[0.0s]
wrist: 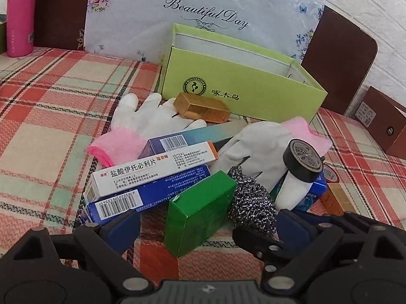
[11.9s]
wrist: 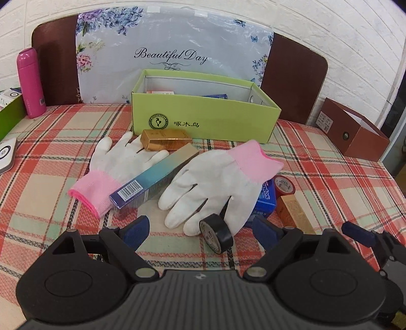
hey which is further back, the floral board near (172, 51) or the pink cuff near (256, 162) the floral board
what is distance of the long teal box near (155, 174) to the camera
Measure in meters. 0.23 m
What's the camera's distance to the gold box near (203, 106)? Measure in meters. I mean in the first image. 0.33 m
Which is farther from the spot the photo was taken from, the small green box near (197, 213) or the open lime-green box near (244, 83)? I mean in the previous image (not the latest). the open lime-green box
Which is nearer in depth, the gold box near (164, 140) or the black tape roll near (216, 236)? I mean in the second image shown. the black tape roll
